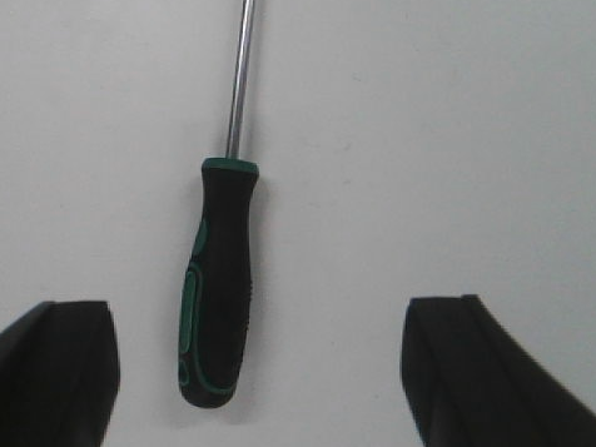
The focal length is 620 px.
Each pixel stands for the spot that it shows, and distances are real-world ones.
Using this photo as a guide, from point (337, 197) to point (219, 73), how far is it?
84 mm

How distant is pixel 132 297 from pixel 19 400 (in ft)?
0.72

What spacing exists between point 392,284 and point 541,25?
13.8cm

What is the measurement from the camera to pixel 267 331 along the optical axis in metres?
0.29

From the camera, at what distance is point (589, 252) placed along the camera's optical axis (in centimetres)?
28.6

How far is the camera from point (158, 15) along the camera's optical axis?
0.30 meters

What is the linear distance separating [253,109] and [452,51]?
97 millimetres

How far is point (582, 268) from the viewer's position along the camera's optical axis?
0.29m

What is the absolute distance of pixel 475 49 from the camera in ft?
0.95

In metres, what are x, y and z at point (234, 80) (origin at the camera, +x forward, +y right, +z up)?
(0.293, -0.030, 0.069)

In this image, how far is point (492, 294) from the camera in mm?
289

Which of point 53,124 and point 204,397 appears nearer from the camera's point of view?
point 204,397

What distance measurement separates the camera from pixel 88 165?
0.30 metres

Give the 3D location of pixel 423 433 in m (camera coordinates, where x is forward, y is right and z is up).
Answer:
(0.105, 0.020, -0.034)

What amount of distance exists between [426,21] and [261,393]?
7.54 inches

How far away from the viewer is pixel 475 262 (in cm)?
28.9

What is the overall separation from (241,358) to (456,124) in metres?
0.14

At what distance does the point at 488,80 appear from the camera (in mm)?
291

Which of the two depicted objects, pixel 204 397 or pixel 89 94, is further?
pixel 89 94

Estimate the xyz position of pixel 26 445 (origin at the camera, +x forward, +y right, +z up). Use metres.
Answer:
(0.079, -0.034, -0.028)
